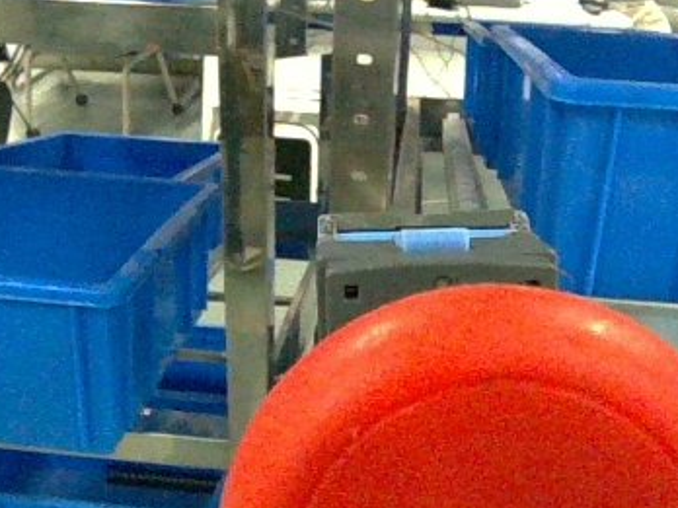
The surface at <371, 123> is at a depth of 63.1cm.
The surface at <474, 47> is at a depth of 109.1cm.
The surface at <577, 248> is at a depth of 54.8cm.
